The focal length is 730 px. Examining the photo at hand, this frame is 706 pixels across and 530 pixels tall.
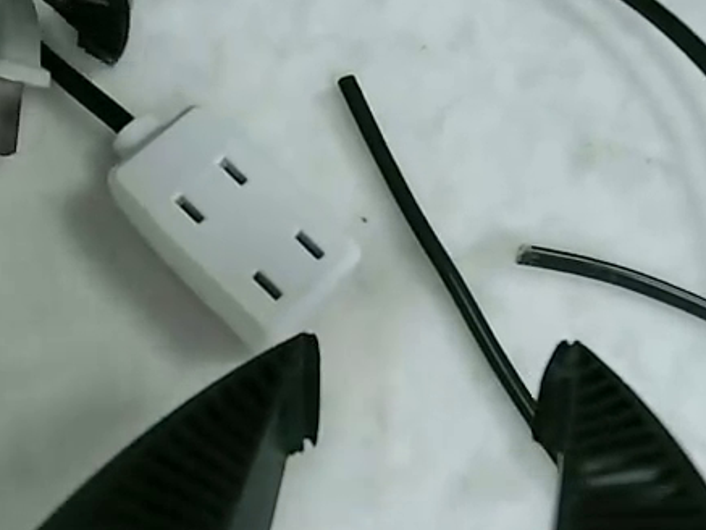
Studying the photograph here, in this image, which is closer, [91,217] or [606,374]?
[606,374]

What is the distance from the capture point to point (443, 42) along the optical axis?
19.3cm

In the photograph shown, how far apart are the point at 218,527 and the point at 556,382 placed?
0.061 m

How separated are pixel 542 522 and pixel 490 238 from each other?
6.7 cm

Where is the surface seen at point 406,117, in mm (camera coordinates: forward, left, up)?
(186, -14, 38)

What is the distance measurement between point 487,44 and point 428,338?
8.1 cm

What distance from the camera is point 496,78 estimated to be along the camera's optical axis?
7.60 inches

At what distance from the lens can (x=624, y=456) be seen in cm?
10.0

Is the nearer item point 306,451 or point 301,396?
point 301,396

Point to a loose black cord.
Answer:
(438, 252)

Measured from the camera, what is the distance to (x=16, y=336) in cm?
15.9

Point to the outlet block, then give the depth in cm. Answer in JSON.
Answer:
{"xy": [238, 228], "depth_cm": 15.7}

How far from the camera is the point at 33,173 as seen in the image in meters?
0.167

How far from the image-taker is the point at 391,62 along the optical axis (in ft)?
0.620

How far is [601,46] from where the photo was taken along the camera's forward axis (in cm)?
20.1

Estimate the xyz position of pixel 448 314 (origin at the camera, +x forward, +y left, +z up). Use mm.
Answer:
(177, -23, -12)

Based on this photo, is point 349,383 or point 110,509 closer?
point 110,509

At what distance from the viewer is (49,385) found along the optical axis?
158mm

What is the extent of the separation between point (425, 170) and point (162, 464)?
108 mm
